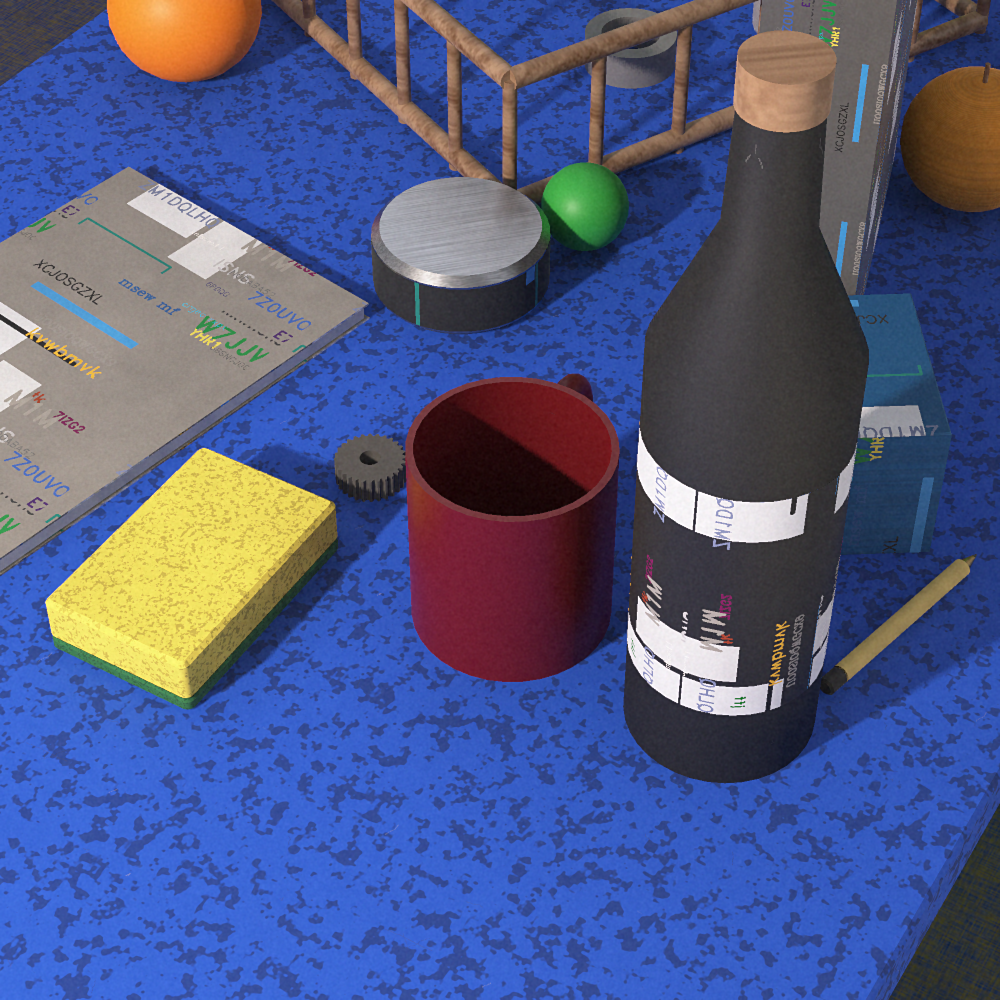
Question: Distance of the can seen at (461, 255) from the lens?
Answer: about 1041 millimetres

Question: Does the ball seen at (585, 206) appear closer to the camera than the pen seen at (895, 625) in this picture?
Answer: no

Question: How far away from the viewer does the sponge seen at (193, 577) sit?
Answer: about 902 millimetres

Question: Which is closer: point (569, 497), point (471, 8)?
Answer: point (569, 497)

